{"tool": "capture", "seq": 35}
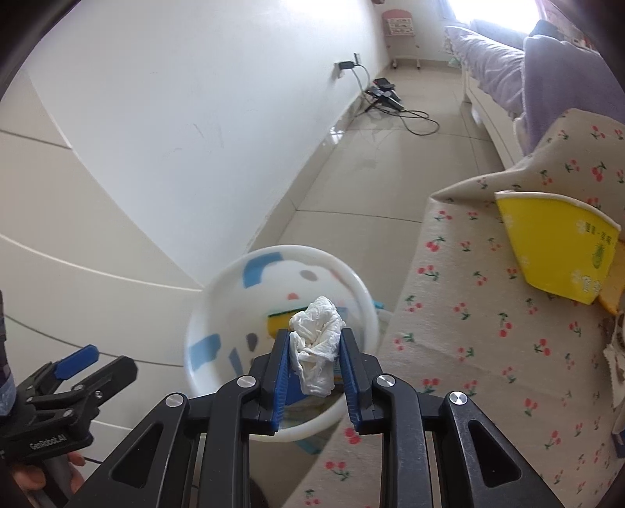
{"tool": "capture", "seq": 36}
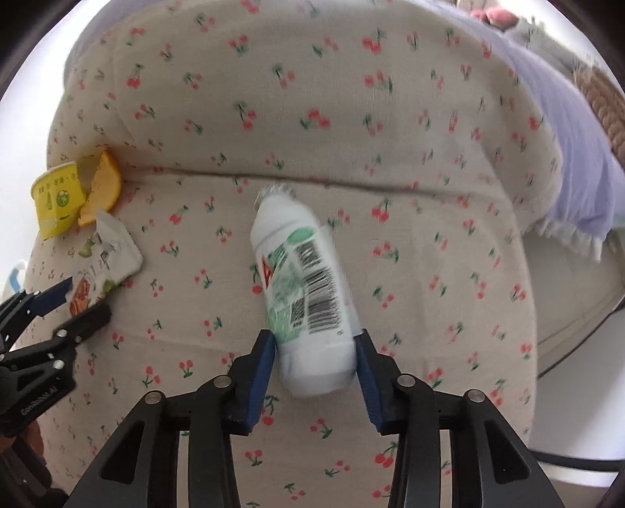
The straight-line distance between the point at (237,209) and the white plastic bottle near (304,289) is 89 mm.
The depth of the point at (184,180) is 166 mm.
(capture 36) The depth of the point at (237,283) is 144 mm.
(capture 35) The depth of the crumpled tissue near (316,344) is 117 mm.
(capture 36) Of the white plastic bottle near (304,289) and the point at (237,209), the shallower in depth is the white plastic bottle near (304,289).
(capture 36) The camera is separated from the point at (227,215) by 160 mm.
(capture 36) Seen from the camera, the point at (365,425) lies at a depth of 115 mm.
